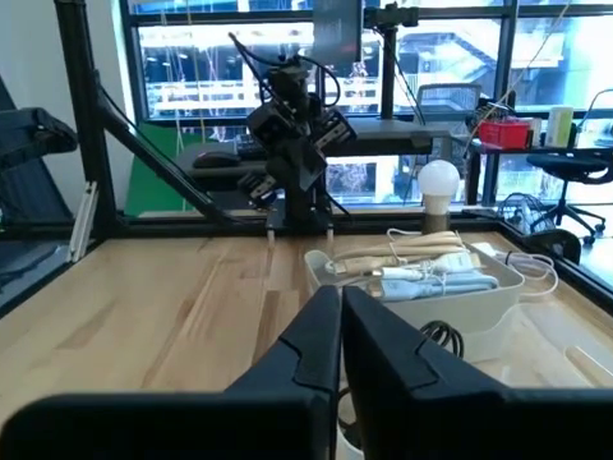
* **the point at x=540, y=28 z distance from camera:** 341.1 centimeters
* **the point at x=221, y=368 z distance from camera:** 40.1 centimeters
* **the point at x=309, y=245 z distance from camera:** 72.3 centimeters
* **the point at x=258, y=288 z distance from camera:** 56.8 centimeters
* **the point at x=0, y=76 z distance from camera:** 279.9 centimeters
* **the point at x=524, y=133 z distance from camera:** 228.2 centimeters
